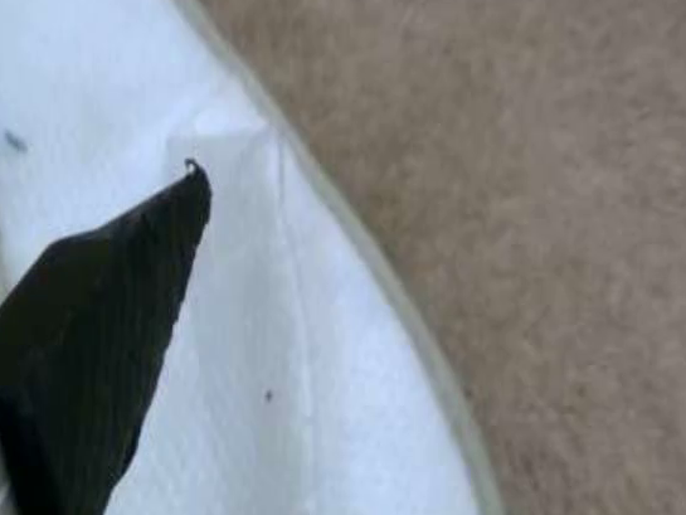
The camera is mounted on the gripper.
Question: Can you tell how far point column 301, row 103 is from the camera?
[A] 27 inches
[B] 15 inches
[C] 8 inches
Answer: [C] 8 inches

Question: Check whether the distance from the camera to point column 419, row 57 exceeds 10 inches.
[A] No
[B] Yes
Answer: [A] No

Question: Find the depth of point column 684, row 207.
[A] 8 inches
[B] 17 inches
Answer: [A] 8 inches

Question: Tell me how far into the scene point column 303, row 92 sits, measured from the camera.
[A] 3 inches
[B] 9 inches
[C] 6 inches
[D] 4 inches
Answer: [B] 9 inches

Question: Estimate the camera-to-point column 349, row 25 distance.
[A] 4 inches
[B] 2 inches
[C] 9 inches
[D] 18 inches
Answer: [C] 9 inches

